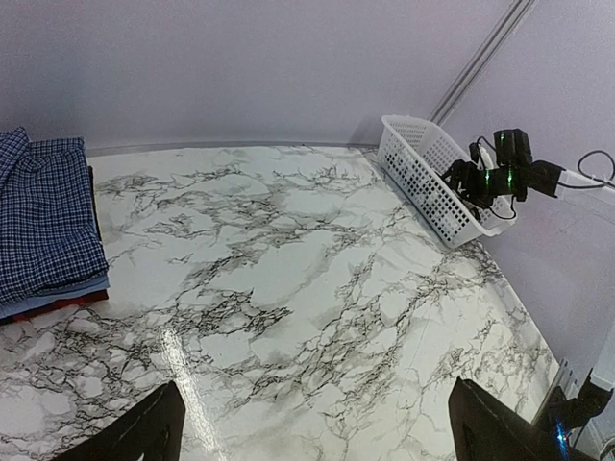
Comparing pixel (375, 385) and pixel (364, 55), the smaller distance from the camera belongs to pixel (375, 385).
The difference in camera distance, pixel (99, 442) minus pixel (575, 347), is -53.5 cm.
